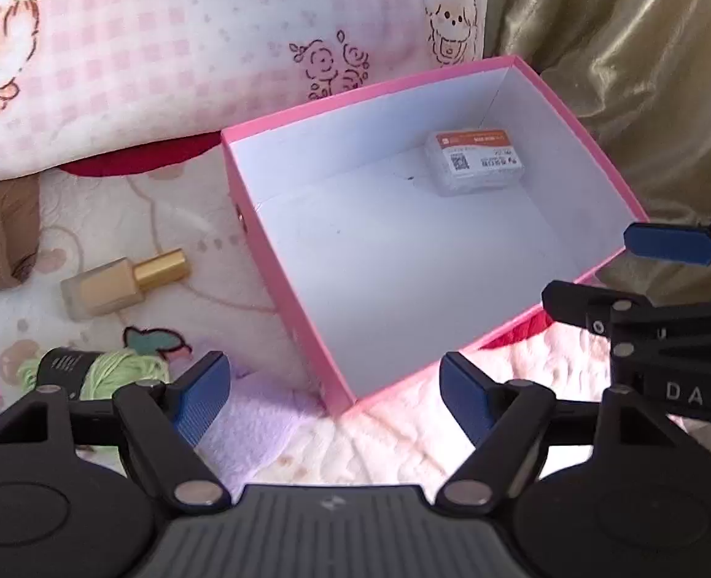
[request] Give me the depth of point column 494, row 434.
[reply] 8.0 centimetres
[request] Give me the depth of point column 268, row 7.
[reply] 34.7 centimetres
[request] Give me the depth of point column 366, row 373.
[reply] 35.9 centimetres
